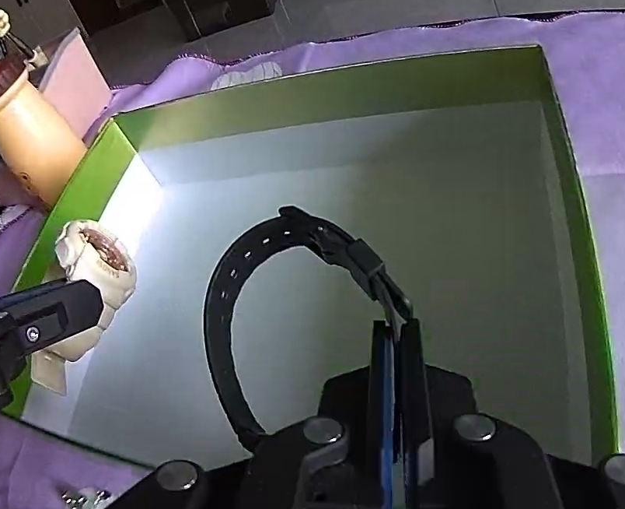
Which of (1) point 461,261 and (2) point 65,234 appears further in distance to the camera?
(1) point 461,261

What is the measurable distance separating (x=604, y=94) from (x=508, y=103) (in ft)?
0.325

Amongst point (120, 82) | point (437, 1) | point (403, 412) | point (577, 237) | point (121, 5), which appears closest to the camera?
point (403, 412)

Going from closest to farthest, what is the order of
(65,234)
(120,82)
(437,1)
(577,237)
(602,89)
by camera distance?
(577,237) → (65,234) → (602,89) → (437,1) → (120,82)

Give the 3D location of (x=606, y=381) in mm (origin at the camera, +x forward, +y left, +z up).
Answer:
(108, -77, -36)

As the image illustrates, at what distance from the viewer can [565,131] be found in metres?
0.159

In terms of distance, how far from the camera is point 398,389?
3.79 inches

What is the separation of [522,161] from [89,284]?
227mm

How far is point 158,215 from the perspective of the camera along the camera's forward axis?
0.333 metres

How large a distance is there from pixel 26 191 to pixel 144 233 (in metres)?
0.184

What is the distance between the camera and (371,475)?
0.076 meters

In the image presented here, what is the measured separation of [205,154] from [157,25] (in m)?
2.031

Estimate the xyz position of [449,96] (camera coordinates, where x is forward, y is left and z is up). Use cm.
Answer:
(23.4, -7.1, 8.3)

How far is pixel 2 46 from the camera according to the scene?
1.087 feet

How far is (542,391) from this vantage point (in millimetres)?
175

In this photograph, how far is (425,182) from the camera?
0.865 feet

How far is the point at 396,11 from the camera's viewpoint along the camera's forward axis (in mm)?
1303

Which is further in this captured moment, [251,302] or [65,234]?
[251,302]

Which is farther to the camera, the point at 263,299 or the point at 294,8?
the point at 294,8

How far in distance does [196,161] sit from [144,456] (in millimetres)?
192

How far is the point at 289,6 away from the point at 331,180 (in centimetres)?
152.6

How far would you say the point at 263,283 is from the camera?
0.263 m

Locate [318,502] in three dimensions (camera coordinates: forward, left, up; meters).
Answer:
(0.073, 0.001, -0.041)
